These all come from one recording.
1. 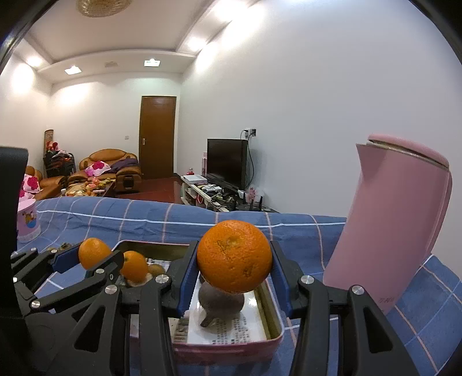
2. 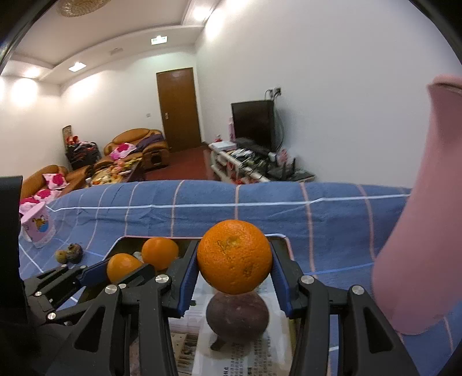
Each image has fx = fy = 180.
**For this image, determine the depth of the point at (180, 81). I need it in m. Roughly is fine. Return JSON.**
{"result_m": 3.4}

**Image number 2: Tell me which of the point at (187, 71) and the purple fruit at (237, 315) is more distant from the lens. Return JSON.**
{"result": "point at (187, 71)"}

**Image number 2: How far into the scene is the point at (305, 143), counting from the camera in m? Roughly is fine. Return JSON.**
{"result_m": 1.2}

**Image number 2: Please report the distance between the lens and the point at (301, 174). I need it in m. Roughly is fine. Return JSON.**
{"result_m": 1.2}

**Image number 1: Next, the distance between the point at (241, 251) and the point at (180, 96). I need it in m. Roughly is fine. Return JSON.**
{"result_m": 4.7}

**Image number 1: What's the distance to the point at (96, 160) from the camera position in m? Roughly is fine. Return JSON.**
{"result_m": 2.8}

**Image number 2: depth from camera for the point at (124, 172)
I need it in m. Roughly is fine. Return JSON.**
{"result_m": 1.7}

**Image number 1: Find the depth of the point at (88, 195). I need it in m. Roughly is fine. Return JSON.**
{"result_m": 1.4}

